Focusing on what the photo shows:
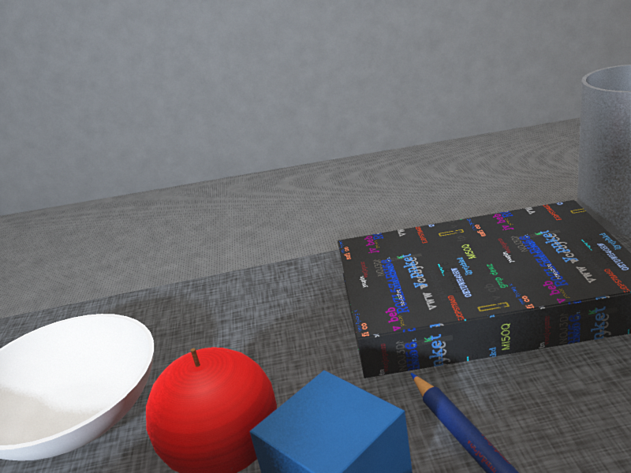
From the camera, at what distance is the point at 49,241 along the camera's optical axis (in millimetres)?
2683

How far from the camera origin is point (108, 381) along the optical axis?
0.421m

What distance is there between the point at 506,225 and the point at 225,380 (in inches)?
9.96

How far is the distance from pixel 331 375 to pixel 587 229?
235 mm

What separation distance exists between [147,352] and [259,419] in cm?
11.8

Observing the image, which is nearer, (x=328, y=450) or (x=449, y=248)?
(x=328, y=450)

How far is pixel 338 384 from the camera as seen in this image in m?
0.311

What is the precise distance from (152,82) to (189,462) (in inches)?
106.16

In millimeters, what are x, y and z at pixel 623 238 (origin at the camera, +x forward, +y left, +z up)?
(483, -236, -2)

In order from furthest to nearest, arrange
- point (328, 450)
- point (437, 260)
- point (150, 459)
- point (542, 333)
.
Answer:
1. point (437, 260)
2. point (542, 333)
3. point (150, 459)
4. point (328, 450)

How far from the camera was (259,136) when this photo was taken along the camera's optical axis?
2938 millimetres

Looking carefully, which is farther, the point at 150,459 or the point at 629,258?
the point at 629,258

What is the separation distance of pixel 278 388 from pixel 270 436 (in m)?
0.106

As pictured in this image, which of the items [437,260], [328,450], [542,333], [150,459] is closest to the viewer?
[328,450]

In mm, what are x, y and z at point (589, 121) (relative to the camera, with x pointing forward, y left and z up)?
(469, -205, 86)

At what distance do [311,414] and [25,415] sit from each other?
21.5 cm

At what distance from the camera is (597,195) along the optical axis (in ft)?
1.595

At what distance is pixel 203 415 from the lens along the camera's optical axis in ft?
0.997

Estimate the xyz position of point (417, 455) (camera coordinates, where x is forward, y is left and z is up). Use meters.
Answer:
(0.330, -0.054, -0.115)

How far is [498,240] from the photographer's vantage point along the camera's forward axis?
449 millimetres

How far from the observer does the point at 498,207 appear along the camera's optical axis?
2308 mm

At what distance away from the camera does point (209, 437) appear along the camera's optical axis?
303mm
